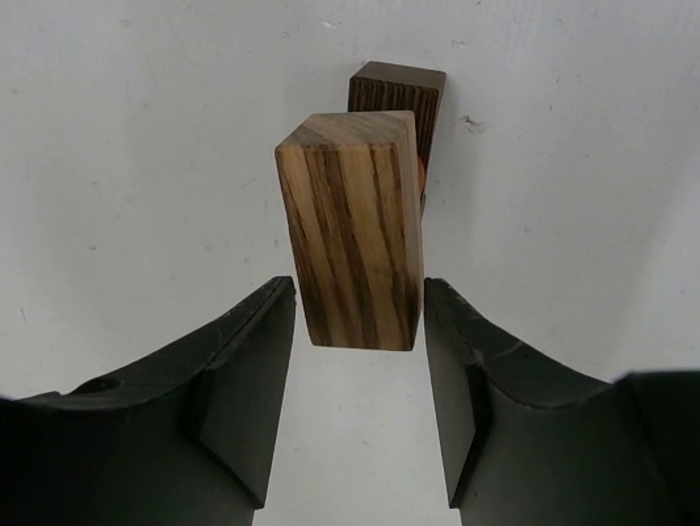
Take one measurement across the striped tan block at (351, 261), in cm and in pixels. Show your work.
True size ≈ 6.4 cm
Opposite edges: (344, 113), (356, 347)
Apparent size = √((356 - 344)² + (347 - 113)²) = 234 px
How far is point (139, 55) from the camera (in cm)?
20.8
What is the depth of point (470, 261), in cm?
22.3
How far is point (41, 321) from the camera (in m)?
0.297
